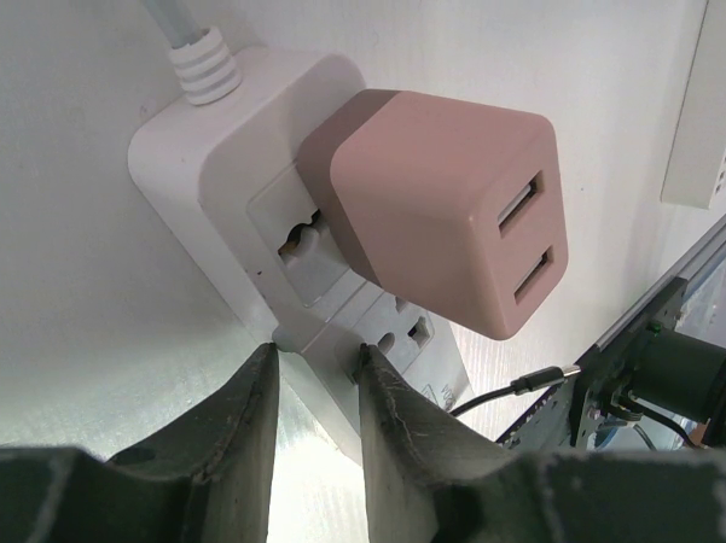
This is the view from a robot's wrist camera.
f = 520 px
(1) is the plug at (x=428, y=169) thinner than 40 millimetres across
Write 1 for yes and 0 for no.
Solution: 0
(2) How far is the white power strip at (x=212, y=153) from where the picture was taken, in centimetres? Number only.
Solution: 9.5
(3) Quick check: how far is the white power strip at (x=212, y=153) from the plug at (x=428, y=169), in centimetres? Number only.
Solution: 3.9
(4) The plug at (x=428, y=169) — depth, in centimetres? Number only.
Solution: 8.5
